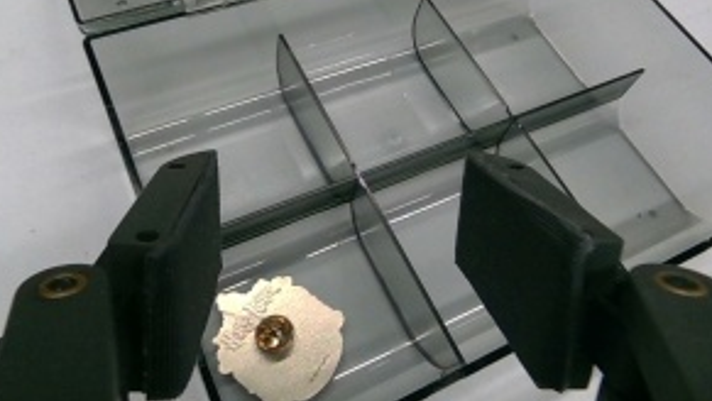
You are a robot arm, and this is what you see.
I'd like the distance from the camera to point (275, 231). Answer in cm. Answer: Around 17 cm.
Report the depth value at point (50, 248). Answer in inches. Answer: Around 6 in.
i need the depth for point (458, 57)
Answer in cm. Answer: Around 19 cm.
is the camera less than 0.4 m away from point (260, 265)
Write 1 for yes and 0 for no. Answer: 1
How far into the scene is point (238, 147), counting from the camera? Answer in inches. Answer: Around 7 in.
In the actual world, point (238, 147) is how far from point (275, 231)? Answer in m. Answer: Around 0.03 m.
